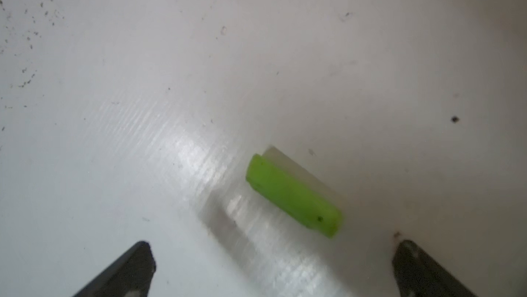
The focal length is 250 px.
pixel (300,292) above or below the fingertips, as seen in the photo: below
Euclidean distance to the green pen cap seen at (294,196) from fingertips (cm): 2
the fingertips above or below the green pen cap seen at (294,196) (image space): below
